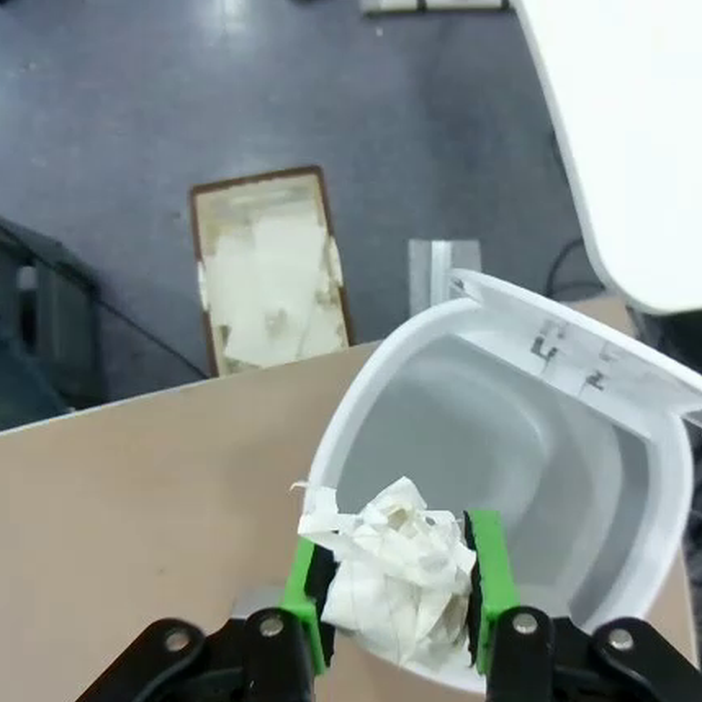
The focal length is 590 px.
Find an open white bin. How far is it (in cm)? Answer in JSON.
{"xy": [547, 449], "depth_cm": 26.6}
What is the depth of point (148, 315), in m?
1.162
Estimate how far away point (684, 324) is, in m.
1.212
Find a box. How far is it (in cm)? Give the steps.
Position in the image: (270, 269)
Edge pixels: (199, 282), (339, 257)
Apparent size = √((339 - 199)² + (282 - 257)²) = 142 px
Physical size ≈ 25.5 cm
Depth = focal length · physical size / apparent size = 590 · 25.5 / 142 = 106.0 cm
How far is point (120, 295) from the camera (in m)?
1.156
